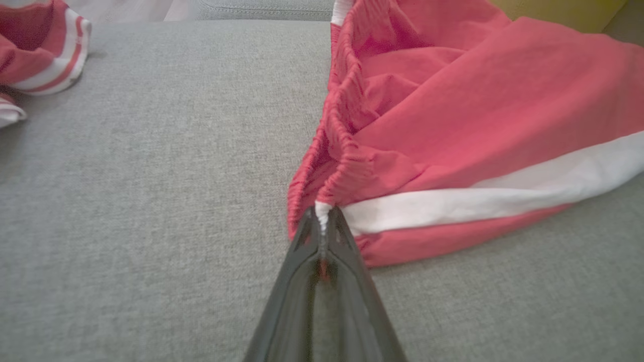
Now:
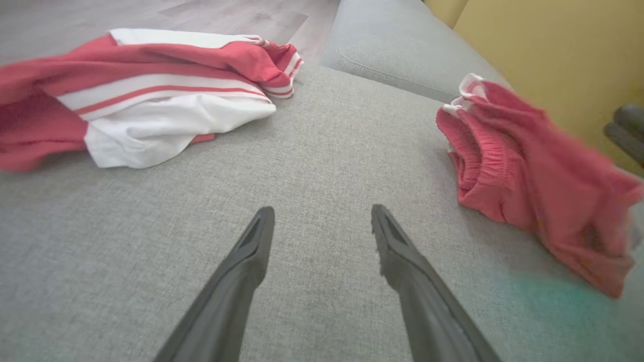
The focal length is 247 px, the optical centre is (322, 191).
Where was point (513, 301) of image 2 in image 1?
[511, 322]
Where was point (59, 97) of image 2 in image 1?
out of view
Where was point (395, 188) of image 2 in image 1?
[263, 188]
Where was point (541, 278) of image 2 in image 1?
[538, 251]
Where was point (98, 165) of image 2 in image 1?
out of view
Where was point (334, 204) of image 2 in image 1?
[133, 278]
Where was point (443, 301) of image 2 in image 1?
on the gripper
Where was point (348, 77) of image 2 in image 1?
[192, 23]
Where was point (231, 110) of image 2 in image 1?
out of view
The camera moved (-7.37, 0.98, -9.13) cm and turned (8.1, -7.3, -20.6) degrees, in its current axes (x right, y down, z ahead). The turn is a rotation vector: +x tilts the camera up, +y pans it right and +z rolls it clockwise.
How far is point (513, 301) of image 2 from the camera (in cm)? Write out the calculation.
In image 1: (511, 322)
Lens distortion: too large to triangulate
Depth by eye ≈ 16.4 cm
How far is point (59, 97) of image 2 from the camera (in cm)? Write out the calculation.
In image 1: out of view, so can't triangulate
Depth by eye ≈ 13.8 cm
